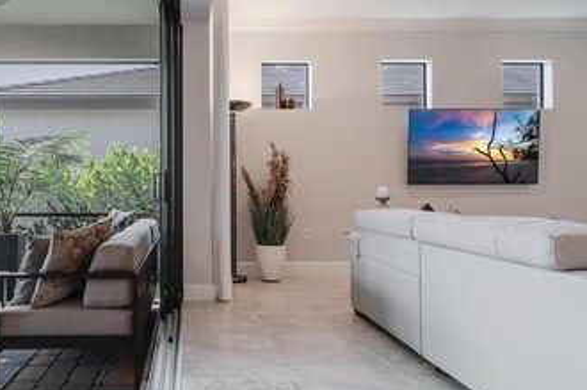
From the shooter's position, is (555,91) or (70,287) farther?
(555,91)

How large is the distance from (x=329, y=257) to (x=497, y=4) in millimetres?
3106

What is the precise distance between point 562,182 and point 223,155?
4.15m

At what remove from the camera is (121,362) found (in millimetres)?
2689

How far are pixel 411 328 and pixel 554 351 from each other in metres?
0.99

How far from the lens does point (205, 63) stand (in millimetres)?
3842

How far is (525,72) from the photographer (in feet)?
20.5

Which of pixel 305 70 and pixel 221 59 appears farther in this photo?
pixel 305 70

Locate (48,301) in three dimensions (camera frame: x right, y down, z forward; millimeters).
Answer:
(-1189, 523, 2191)

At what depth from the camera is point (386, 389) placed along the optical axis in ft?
7.49

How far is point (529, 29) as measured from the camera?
6.08 meters

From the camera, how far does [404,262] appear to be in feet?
9.16

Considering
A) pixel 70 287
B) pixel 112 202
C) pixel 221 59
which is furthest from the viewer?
pixel 112 202

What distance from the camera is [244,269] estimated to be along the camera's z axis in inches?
207

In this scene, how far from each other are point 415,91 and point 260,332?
3.85m

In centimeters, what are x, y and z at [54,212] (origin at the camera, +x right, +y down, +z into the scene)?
(-257, 20, 482)

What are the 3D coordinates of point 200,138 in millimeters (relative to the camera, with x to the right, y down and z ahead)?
(-773, -462, 3854)

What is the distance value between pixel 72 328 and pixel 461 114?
4.86 meters

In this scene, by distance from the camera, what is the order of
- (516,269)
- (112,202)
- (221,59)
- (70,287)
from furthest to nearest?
(112,202)
(221,59)
(70,287)
(516,269)

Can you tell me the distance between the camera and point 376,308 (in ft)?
10.4

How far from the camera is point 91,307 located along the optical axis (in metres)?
2.19

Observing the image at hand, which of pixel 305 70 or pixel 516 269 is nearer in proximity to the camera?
pixel 516 269

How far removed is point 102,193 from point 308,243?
2.33m
